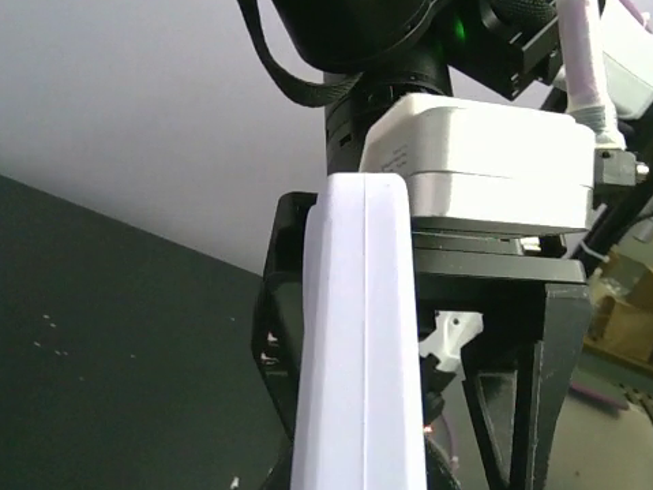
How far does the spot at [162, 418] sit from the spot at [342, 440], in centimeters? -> 48.1 cm
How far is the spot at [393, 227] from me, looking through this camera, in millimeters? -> 88 mm
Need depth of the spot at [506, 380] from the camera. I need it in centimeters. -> 20.3 cm
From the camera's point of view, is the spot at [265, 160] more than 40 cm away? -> yes
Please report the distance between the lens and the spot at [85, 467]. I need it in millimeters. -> 431 mm
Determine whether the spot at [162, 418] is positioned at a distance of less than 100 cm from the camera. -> yes
